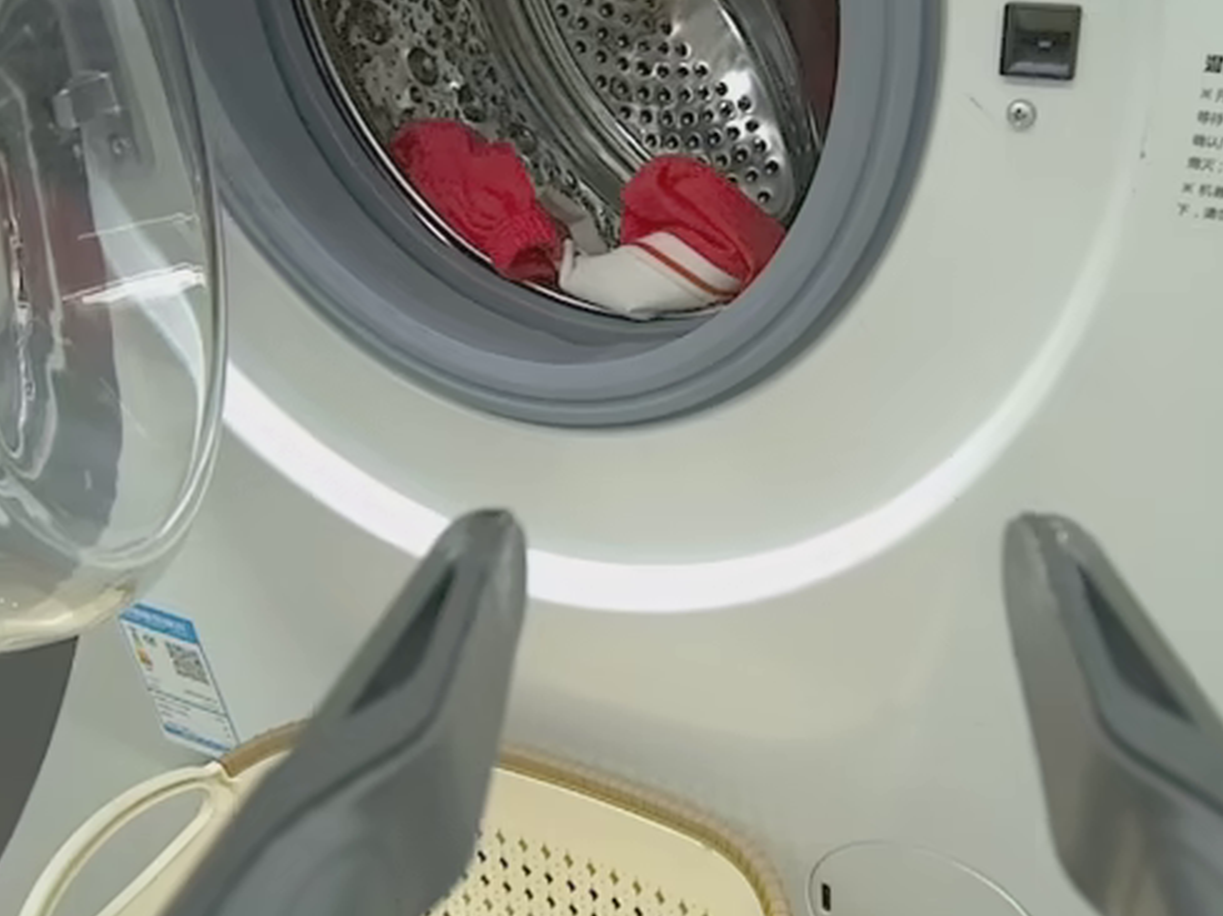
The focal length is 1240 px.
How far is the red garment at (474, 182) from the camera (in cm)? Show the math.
Physical size ≈ 9.4 cm
Edges: (416, 123), (557, 265)
Apparent size = √((557 - 416)² + (265 - 123)²) = 200 px
Distance = focal length × physical size / apparent size = 1240 × 9.4 / 200 = 58.3 cm
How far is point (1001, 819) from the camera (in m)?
0.462
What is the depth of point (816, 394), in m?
0.424
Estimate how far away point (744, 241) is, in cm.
51.3
